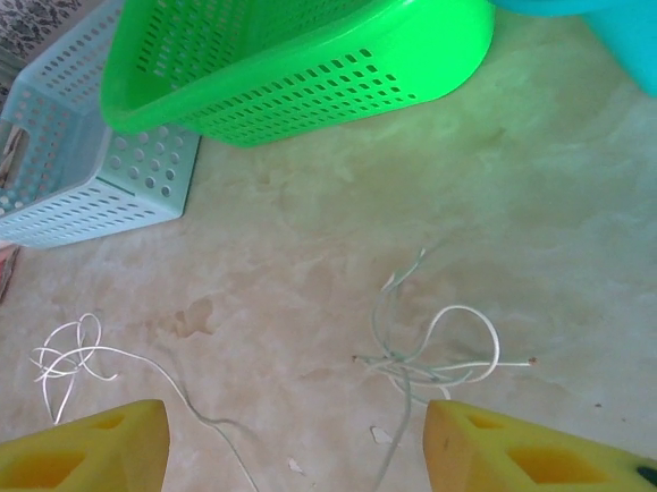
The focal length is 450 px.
how far left or right do the fingers have to go to be in line with the green basket @ column 250, row 61
=> 1.9 cm left.
how far left or right do the fingers have to go to be in line with the light blue basket @ column 87, row 180
=> 13.8 cm left.
Up or down, going by the wrist camera, to point the end effector at the green basket @ column 250, row 61?
=> Up.
how far forward along the gripper's axis is the green basket @ column 250, row 61 relative to the finger tips
=> 14.4 cm.
Can you tell how far the light blue basket @ column 87, row 180 is from the camera?
=> 29.9 cm.
